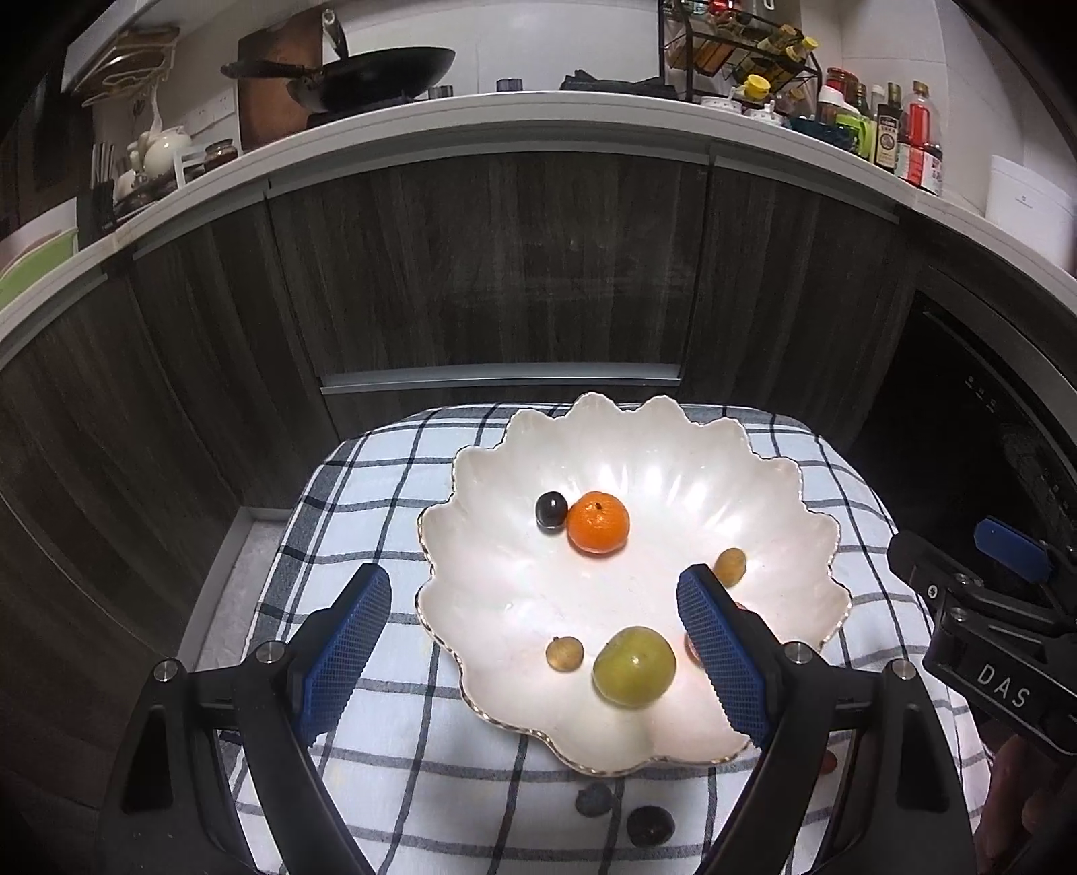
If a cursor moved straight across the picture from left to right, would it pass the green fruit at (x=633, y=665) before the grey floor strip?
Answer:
no
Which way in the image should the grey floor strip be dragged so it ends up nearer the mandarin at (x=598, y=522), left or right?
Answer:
right
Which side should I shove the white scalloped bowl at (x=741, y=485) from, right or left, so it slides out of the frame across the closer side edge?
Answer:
left
